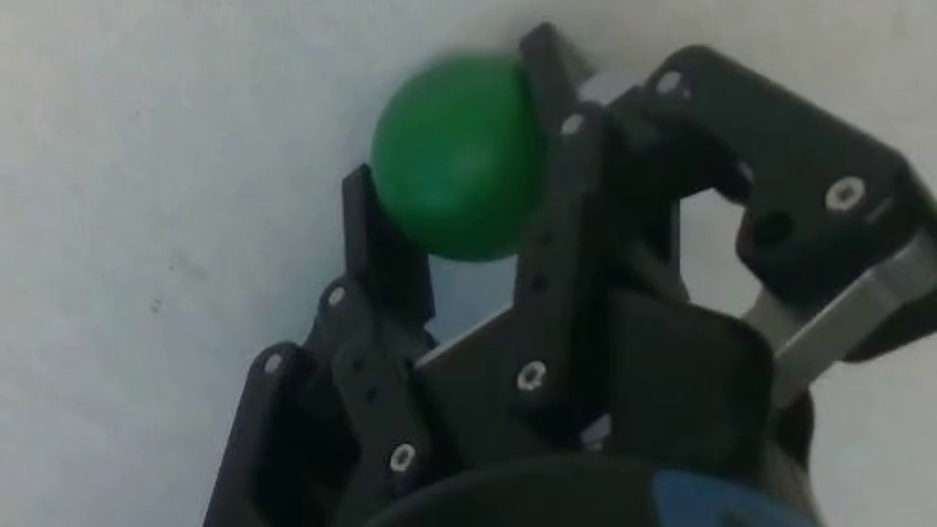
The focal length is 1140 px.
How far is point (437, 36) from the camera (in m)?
0.25
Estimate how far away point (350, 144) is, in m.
0.27
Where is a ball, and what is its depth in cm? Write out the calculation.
Pixel: (459, 159)
Endpoints: (458, 55), (458, 259)
Span in pixels = 259 - 55 = 204 px
True span: about 4.4 cm
Distance = focal length * true span / span in pixels = 1140 * 4.4 / 204 = 24.6 cm
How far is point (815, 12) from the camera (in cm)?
25.0
